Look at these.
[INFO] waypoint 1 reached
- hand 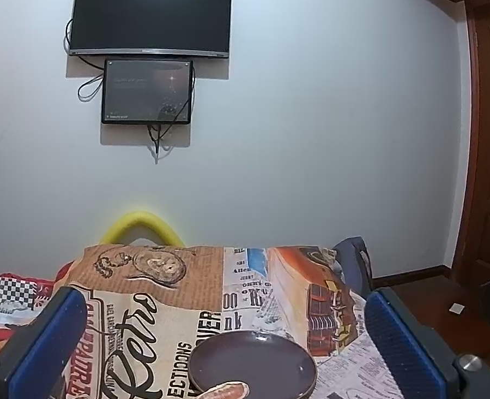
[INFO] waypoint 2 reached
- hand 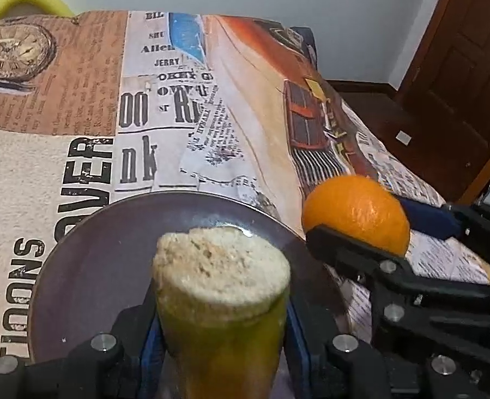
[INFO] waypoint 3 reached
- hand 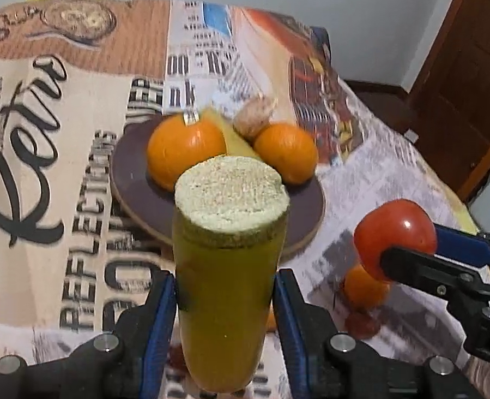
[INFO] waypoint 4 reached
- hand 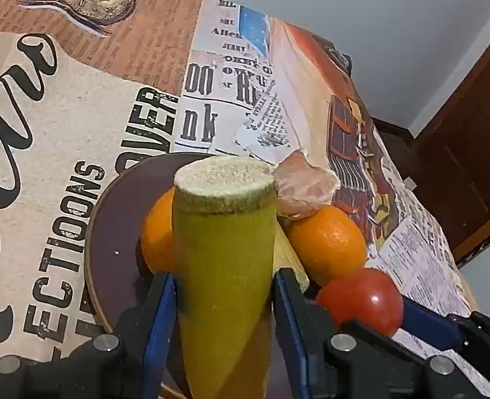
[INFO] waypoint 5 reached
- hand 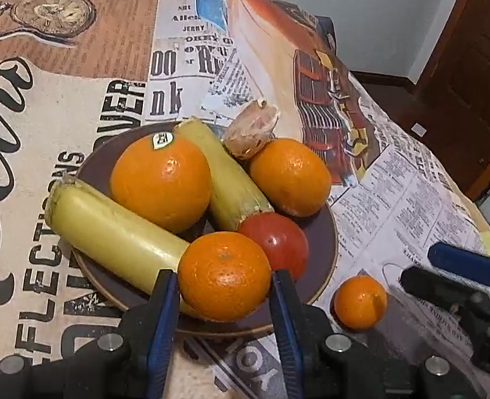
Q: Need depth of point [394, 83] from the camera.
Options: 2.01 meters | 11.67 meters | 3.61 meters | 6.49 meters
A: 2.01 meters
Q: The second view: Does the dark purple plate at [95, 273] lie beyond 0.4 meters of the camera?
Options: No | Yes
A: No
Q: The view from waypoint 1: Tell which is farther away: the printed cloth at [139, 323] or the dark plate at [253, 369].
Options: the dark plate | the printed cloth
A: the printed cloth
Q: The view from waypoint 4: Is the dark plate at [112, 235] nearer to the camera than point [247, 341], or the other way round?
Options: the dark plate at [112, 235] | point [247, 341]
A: point [247, 341]
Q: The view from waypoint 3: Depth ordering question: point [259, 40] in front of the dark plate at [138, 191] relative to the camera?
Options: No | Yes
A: No
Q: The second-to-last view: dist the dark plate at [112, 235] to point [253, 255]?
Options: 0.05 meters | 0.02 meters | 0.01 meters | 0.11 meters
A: 0.11 meters
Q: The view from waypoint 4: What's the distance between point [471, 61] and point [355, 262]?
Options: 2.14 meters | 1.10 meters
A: 2.14 meters
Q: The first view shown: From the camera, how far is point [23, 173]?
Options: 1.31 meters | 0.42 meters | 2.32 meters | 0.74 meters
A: 1.31 meters
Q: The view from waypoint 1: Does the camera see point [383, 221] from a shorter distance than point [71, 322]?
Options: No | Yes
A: No
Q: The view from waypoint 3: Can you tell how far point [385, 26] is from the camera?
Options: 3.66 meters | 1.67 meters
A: 1.67 meters
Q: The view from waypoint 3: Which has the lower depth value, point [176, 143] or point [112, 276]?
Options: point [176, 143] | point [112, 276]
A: point [112, 276]
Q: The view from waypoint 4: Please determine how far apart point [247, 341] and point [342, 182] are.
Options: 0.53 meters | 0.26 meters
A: 0.26 meters
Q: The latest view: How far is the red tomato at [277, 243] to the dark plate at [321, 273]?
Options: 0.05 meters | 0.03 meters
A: 0.05 meters
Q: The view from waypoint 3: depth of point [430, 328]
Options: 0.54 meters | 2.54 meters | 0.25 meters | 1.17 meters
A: 0.25 meters
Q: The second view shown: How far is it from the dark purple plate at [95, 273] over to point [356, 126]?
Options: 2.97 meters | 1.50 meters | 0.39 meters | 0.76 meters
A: 0.39 meters
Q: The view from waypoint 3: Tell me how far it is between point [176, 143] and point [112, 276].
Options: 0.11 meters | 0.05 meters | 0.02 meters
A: 0.11 meters
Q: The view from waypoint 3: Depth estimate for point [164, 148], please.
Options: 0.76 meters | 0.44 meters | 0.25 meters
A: 0.25 meters
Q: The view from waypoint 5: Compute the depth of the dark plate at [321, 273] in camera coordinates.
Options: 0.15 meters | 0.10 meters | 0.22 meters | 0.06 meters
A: 0.22 meters
